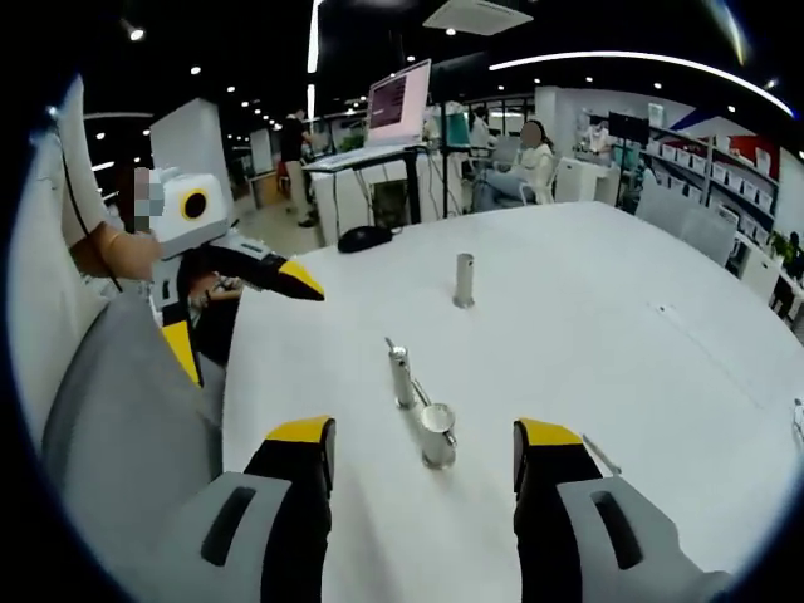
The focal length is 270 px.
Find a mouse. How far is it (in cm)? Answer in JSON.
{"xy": [364, 238], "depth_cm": 48.5}
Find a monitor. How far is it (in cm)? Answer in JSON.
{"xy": [397, 99], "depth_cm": 59.0}
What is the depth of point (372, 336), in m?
0.296
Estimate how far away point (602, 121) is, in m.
3.096
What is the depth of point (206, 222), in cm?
17.2
